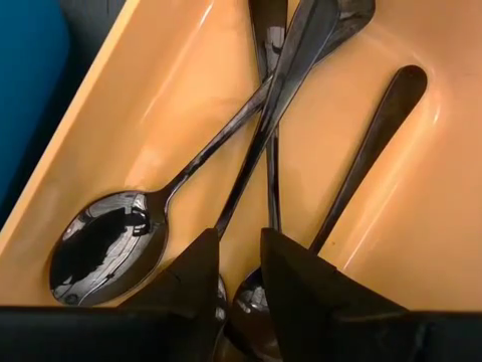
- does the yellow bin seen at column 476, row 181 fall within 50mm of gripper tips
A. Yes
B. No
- B
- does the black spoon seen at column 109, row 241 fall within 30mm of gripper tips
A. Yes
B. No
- B
